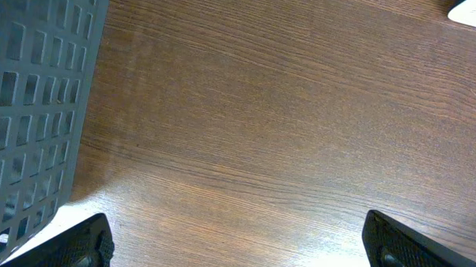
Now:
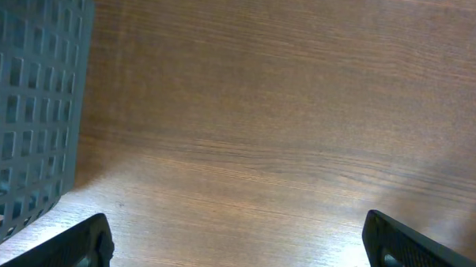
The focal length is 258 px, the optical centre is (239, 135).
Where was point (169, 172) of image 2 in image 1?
[178, 196]
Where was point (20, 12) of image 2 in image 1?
[16, 16]
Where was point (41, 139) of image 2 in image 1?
[36, 160]
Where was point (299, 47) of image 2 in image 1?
[340, 72]
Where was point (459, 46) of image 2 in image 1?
out of view
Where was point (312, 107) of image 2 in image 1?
[346, 142]
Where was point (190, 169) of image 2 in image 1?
[201, 195]
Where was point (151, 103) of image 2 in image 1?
[164, 117]
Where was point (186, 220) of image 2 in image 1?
[191, 249]
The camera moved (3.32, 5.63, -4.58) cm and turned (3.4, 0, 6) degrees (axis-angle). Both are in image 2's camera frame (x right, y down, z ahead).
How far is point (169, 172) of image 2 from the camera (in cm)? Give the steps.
Match in image 1: (178, 196)
Lens distortion: small
Without the rotation = (178, 196) rotated by (-3.4, 0, -6) degrees = (185, 219)
Parallax in y = 219 - 172 = 47 px
Pixels from centre = 219 - 135 = 84 px
Depth = (focal length × move down - pixels from centre × move ahead) / parallax = (258 × 5.63 - 84 × (-4.58)) / 47 = (1452.54 - (-384.72)) / 47 = 1837.26 / 47 = 39.1 cm
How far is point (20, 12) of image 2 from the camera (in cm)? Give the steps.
Match in image 1: (16, 16)
Lens distortion: small
Without the rotation = (16, 16) rotated by (-3.4, 0, -6) degrees = (11, 57)
Parallax in y = 57 - 12 = 45 px
Pixels from centre = 57 - 135 = -78 px
Depth = (focal length × move down - pixels from centre × move ahead) / parallax = (258 × 5.63 - (-78) × (-4.58)) / 45 = (1452.54 - 357.24) / 45 = 1095.3 / 45 = 24.3 cm
